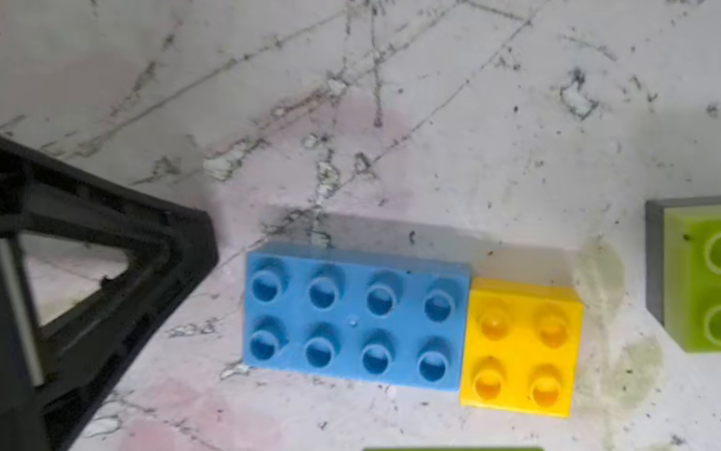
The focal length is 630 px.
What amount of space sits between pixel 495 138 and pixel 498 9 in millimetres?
34

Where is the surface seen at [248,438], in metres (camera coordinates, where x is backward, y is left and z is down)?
(-0.211, 0.035, 0.066)

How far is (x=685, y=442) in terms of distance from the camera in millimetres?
181

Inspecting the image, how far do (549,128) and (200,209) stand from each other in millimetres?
109

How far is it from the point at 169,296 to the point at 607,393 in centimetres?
13.4

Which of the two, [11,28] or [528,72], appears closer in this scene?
[528,72]

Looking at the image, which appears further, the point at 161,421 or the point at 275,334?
the point at 161,421

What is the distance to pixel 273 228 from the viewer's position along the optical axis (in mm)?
201

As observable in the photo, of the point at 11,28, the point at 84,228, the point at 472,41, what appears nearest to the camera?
the point at 84,228

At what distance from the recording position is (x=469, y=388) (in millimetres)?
172

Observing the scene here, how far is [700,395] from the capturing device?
17.9 cm

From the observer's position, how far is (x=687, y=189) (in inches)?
6.85

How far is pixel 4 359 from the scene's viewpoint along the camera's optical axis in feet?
0.403

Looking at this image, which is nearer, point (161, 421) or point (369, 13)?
point (369, 13)

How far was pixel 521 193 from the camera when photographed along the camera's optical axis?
0.603ft

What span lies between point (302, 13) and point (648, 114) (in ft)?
0.343

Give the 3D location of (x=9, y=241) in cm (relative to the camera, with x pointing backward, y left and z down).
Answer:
(-13.5, 6.8, 0.4)

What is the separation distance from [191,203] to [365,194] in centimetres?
5.5

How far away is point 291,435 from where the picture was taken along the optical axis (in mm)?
207

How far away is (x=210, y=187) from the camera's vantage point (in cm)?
20.4

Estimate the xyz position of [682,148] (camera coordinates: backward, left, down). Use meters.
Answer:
(-0.173, -0.094, -0.021)

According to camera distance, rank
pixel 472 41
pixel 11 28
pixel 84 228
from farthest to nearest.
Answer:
pixel 11 28, pixel 472 41, pixel 84 228
